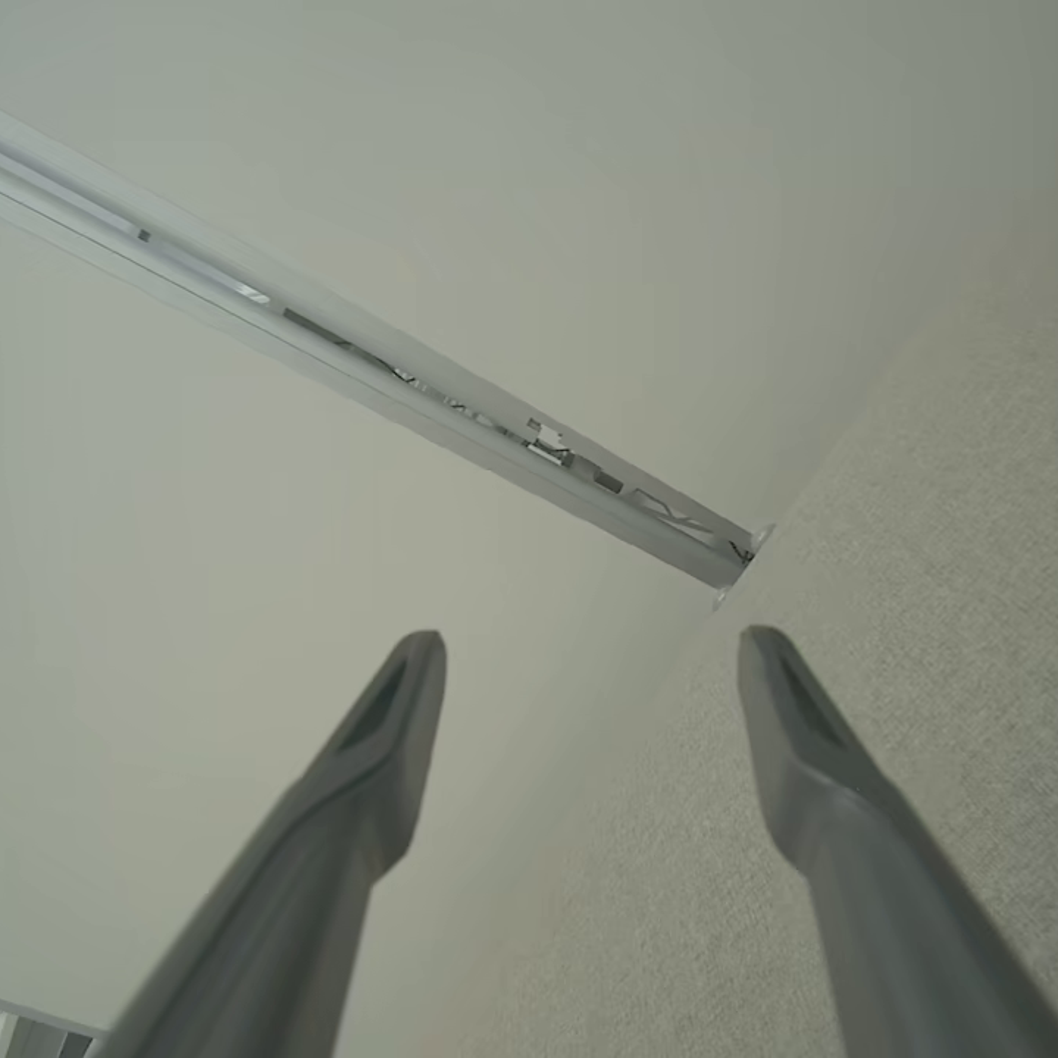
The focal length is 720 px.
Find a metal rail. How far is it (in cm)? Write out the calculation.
Position in the image: (231, 310)
Edges: (187, 309), (226, 233)
Apparent span = sqrt((226 - 187)^2 + (309 - 233)^2) = 85 px
Real span: about 7.4 cm
Depth = focal length * real span / apparent span = 720 * 7.4 / 85 = 62.7 cm
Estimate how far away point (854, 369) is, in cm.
68.0
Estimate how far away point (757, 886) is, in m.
0.28
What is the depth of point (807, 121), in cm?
60.0
